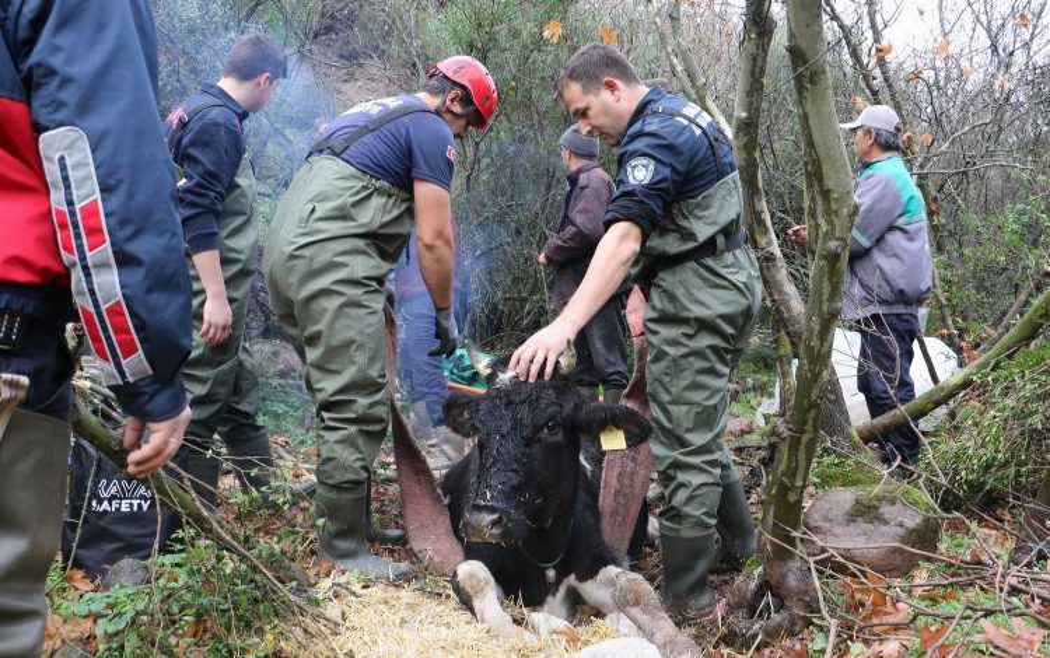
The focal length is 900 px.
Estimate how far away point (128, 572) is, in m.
4.227
